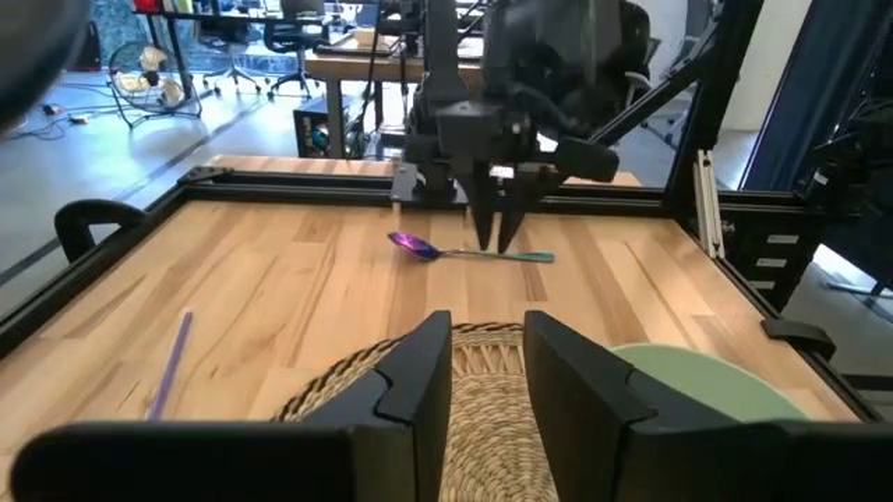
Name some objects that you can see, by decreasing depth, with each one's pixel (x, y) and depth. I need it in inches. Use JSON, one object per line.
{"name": "black office chair", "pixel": [279, 38], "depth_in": 167.2}
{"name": "black office chair", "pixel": [232, 38], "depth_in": 166.6}
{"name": "floor fan", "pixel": [145, 77], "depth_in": 161.2}
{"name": "wooden desk", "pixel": [332, 70], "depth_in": 72.4}
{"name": "iridescent metal spoon", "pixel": [417, 247], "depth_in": 21.8}
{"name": "wooden desk", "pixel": [278, 294], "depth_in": 19.2}
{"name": "purple straw", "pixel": [156, 409], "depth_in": 13.9}
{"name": "woven wicker placemat", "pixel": [494, 451], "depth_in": 13.0}
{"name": "light green plate", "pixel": [720, 385], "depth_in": 12.5}

